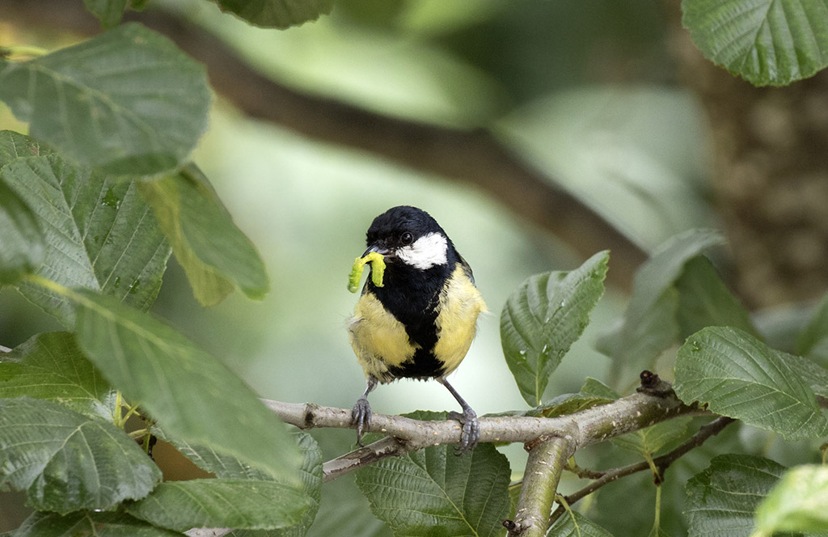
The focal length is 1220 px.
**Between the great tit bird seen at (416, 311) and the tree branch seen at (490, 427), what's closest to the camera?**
the tree branch

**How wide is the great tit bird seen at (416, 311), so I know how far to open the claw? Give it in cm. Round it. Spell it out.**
seven centimetres

